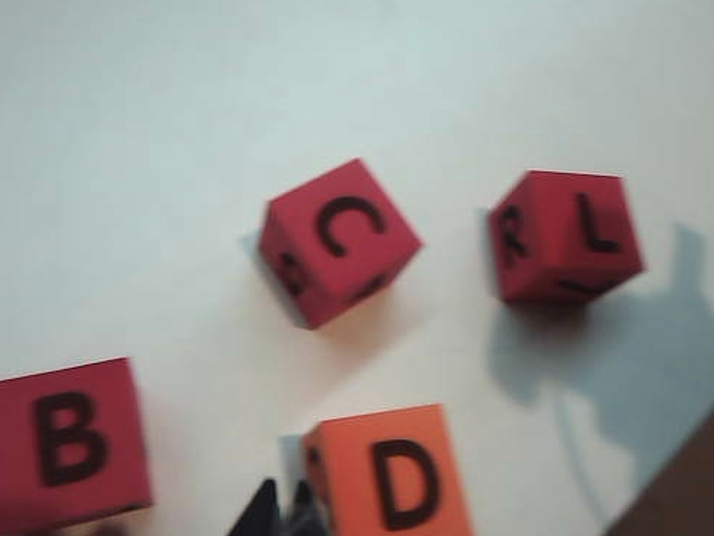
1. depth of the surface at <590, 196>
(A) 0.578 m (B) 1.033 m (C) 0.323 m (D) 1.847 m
C
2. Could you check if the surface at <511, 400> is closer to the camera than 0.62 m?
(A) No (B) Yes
B
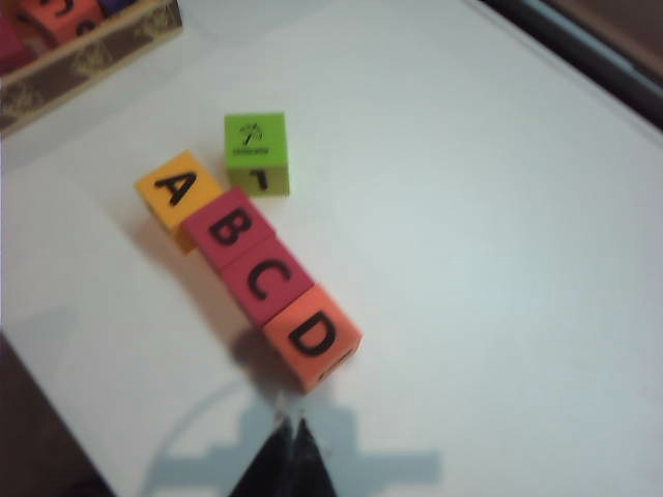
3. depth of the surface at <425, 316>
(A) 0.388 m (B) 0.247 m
A
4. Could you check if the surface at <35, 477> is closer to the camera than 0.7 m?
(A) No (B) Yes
A
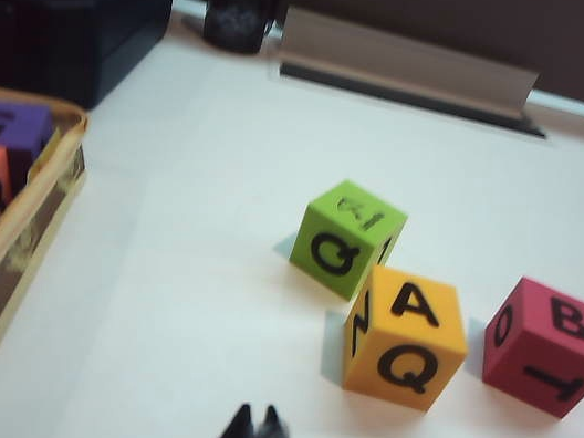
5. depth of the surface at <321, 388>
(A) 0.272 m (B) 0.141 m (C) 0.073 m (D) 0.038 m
A
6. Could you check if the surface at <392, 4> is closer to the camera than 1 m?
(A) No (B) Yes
B
